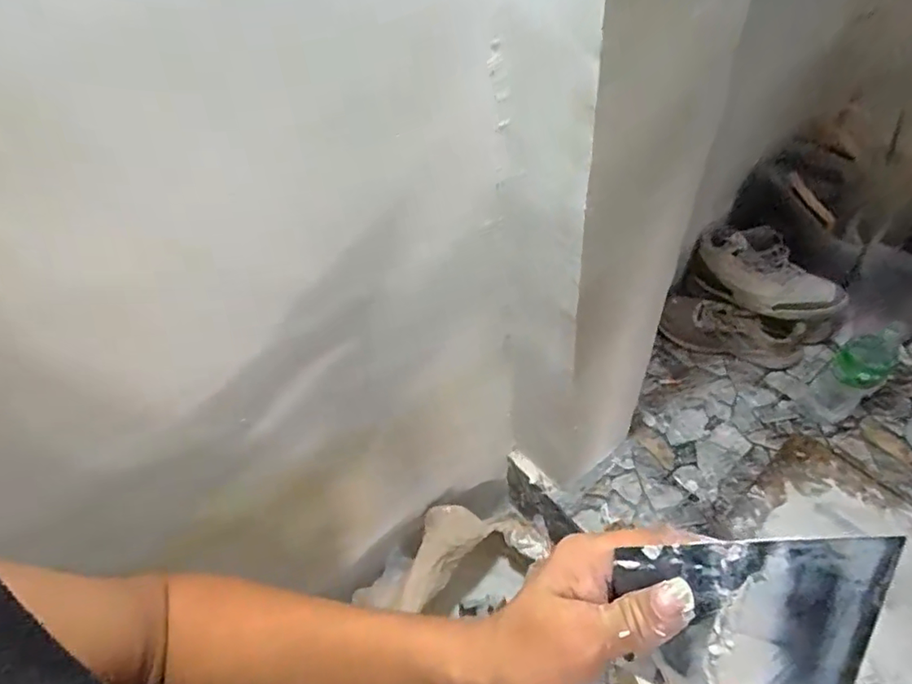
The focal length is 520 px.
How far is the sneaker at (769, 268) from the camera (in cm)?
105.5
